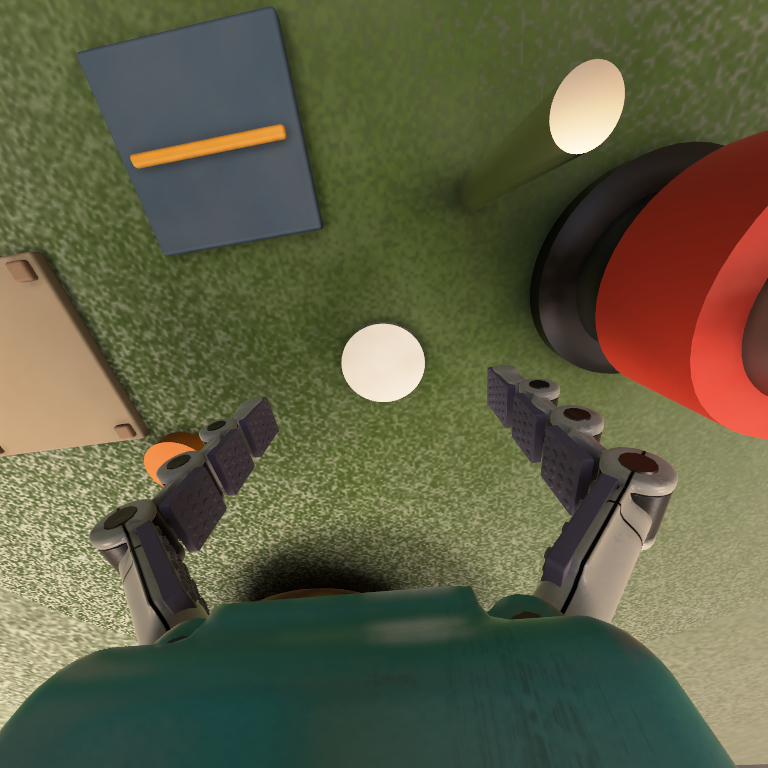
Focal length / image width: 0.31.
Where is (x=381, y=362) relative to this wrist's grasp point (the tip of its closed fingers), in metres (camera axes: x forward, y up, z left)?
(0.049, 0.024, -0.002)

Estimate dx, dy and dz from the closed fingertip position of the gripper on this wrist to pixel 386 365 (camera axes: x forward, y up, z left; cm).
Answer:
(5.0, 2.2, -0.5)

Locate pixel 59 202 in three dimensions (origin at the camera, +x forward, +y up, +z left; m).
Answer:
(0.164, 0.108, 0.193)

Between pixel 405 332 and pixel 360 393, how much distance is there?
5.7cm

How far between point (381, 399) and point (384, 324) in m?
0.057

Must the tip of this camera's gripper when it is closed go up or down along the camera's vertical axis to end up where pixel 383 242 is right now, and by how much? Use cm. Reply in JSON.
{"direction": "up", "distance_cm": 9.7}

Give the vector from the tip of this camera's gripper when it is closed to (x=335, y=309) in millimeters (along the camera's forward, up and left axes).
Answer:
(40, 60, 30)

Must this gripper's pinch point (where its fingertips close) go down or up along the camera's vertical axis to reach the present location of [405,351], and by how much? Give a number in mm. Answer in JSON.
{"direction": "up", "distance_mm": 32}

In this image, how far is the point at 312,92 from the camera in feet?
0.469

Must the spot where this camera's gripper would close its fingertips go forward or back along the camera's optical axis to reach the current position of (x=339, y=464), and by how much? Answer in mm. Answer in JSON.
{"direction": "forward", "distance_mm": 96}

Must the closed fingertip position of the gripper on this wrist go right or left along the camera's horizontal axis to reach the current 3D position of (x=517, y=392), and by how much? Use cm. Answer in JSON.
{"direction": "right", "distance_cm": 6.2}

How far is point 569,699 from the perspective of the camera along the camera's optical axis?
2.8 centimetres

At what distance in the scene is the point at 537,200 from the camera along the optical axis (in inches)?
6.37

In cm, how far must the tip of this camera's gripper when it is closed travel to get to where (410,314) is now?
7.3

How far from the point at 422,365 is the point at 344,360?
0.056m

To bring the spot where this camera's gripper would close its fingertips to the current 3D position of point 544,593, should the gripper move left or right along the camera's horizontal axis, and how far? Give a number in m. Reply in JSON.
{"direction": "right", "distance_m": 0.035}

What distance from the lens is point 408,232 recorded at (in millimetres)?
169

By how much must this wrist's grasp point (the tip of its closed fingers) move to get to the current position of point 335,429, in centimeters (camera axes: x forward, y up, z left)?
(8.0, -2.9, 3.7)

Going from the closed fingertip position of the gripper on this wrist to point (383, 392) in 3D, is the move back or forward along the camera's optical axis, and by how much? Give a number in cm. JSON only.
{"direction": "forward", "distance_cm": 5.9}

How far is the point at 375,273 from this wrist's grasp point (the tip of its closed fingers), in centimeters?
8.6
